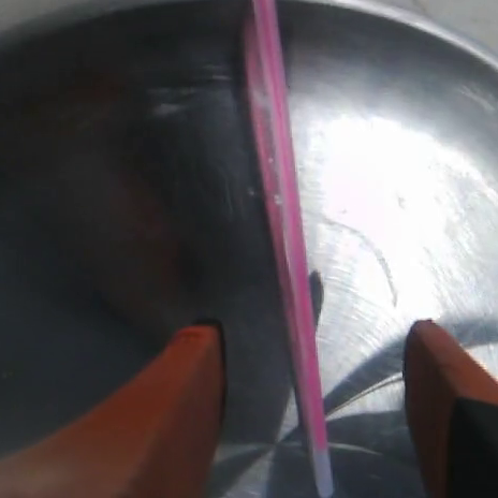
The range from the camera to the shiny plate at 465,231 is 14.8 cm.
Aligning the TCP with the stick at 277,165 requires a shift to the left.
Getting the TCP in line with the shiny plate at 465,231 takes 4.1 cm to the right and 1.6 cm up.
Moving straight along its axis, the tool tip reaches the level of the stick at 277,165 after 2.6 cm.
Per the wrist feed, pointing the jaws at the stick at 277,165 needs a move up.
